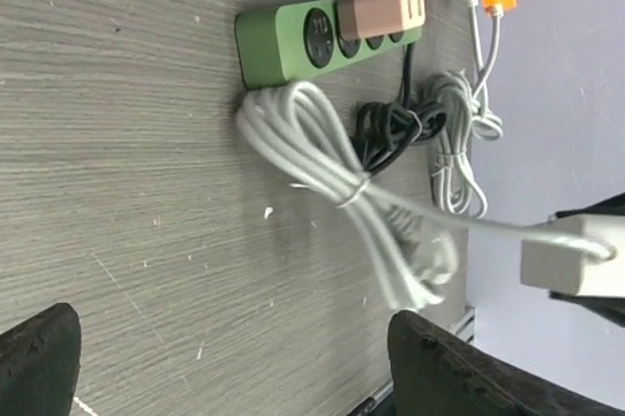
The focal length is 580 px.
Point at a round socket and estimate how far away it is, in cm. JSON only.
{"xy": [318, 23], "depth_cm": 36.0}
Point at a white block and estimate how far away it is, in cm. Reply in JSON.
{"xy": [561, 269], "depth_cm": 35.1}
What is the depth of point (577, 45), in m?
0.717
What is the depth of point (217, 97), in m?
0.334
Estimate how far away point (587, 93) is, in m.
0.718
